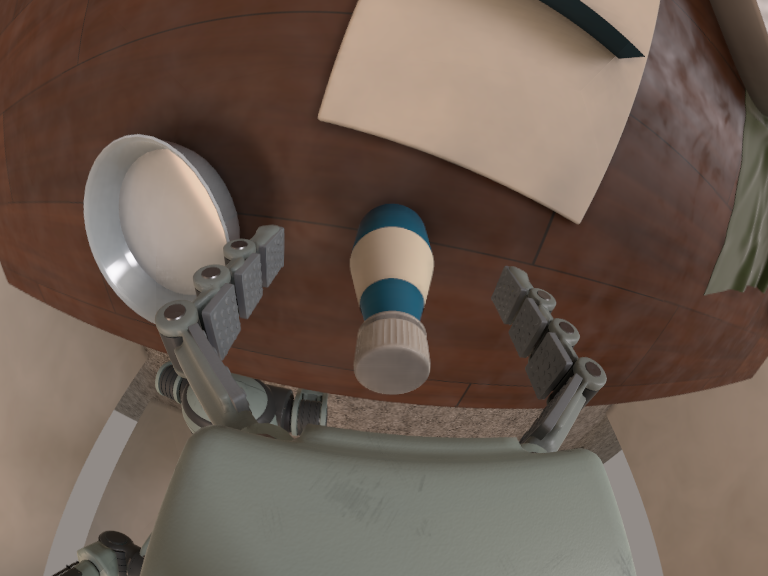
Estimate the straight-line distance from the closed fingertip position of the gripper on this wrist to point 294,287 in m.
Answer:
0.089

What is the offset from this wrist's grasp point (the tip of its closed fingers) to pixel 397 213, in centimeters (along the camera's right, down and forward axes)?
(0.2, -2.7, 0.1)

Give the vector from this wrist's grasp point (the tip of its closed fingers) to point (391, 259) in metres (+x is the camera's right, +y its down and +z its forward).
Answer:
(-0.003, 0.001, -0.032)

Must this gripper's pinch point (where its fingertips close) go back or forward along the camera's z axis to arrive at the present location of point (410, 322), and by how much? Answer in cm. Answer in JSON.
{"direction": "back", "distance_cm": 5.7}

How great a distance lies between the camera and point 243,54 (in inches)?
4.55

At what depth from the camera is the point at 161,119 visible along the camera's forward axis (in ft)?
0.431

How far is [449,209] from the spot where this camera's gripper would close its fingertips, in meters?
0.053

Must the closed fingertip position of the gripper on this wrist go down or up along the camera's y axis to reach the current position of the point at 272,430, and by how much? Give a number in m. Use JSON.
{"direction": "down", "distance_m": 0.042}

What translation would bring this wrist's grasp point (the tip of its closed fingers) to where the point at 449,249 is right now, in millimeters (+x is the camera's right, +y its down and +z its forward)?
(37, -12, 35)

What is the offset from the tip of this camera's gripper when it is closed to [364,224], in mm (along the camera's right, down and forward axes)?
(-16, -21, 3)

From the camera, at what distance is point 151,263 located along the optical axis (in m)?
0.187

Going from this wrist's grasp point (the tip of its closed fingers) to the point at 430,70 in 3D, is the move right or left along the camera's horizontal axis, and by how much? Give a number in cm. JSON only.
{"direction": "right", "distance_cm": 1.9}

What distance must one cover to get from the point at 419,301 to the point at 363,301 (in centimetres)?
2.1

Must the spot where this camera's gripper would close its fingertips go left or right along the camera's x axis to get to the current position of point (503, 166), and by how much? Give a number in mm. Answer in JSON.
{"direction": "right", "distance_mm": 63}

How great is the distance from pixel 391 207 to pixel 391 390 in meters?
0.103

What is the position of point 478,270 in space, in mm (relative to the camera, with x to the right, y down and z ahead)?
(65, -12, 192)

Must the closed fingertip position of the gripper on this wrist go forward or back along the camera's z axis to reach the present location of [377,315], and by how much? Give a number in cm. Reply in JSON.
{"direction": "back", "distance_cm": 5.5}

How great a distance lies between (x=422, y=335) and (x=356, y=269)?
1.91 inches

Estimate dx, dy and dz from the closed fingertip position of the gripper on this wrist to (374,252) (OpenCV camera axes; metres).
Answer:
(-0.010, -0.002, -0.027)

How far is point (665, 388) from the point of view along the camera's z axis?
0.297 m
